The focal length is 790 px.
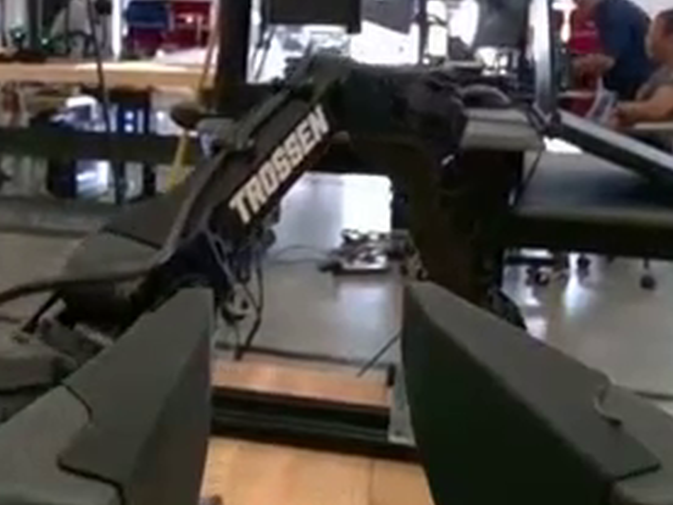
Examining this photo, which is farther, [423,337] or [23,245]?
[23,245]

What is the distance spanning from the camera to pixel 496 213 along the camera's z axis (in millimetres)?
999

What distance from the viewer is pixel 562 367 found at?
83 millimetres

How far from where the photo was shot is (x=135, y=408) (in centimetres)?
6.9

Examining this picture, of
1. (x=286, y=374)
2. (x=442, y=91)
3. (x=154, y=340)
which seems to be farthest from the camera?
(x=286, y=374)

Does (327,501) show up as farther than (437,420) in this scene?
Yes

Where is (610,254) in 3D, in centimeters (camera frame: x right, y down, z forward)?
(32.2, 0.0, 98.9)

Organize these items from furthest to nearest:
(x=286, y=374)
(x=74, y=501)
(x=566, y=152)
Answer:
(x=566, y=152) > (x=286, y=374) > (x=74, y=501)

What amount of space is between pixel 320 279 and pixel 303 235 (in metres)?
0.458

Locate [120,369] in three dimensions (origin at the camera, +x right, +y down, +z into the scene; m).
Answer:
(-0.021, 0.012, 0.077)

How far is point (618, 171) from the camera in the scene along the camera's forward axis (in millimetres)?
1177

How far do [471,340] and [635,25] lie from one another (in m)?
4.037

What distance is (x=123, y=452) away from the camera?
62 mm

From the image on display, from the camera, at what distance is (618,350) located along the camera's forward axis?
124.41 inches

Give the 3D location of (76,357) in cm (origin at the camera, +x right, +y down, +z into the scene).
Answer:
(-12.6, 5.1, 37.5)

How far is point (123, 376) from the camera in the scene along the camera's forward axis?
0.248 feet

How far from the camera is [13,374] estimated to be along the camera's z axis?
351mm

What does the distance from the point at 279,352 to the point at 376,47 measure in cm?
207.1

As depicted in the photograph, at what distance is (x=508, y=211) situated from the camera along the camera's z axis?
988mm

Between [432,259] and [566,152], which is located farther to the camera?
[566,152]

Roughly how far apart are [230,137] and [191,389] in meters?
0.393

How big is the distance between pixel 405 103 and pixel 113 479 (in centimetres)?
48.7

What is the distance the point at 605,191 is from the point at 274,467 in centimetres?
58.7
